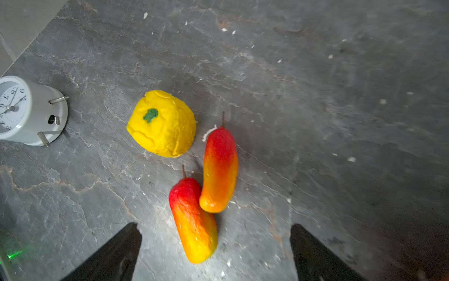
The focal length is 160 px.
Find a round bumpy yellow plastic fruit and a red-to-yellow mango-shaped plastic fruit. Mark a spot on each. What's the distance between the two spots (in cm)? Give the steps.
Round bumpy yellow plastic fruit: pixel (161, 127), depth ~ 14.6 cm
Red-to-yellow mango-shaped plastic fruit: pixel (195, 223), depth ~ 15.9 cm
Offset in the image plane ~ 9.4 cm
Depth offset = 15.9 - 14.6 = 1.3 cm
Total distance = sqrt(offset in the image plane**2 + depth offset**2) = sqrt(9.4**2 + 1.3**2) = 9.5 cm
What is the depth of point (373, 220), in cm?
15.9
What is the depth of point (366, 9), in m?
0.184
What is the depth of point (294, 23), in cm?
19.7
